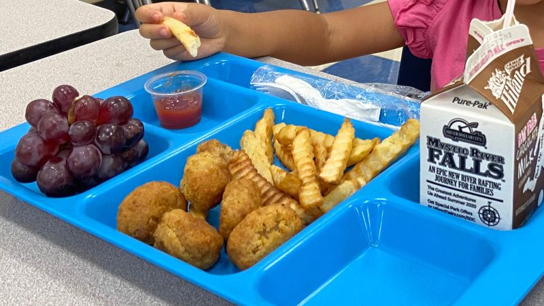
Q: Which is the more faraway one, the point at column 543, row 233 or the clear plastic cup?
A: clear plastic cup
Q: What's the distance from my viewpoint to the plastic wrap (cm)? Leave out the unit.
A: 99.2
Q: As seen in the photo, which lies farther from the camera: the chicken nugget at column 261, row 234 or the crinkle-cut french fry at column 326, row 141?
A: crinkle-cut french fry
Q: Estimate the distance between the camera and the point at column 531, row 83. Give it in cm. Leave out the unit.
A: 72.5
Q: From the camera's point of view, is the point at column 174, row 14 more than 80 centimetres away? True or false?
A: True
Q: Work out how far the chicken nugget at column 261, row 234 is from the crinkle-cut french fry at column 326, row 141. Give it in cm. Leave out the unit.
A: 15.2
Q: Between the point at column 216, row 133 and the plastic wrap at column 345, row 96, how far is it (cm)? Leave out the unit.
A: 13.9
Q: What depth does the camera see the point at column 216, row 133 at (cm)? Leave out the unit.
A: 93.6
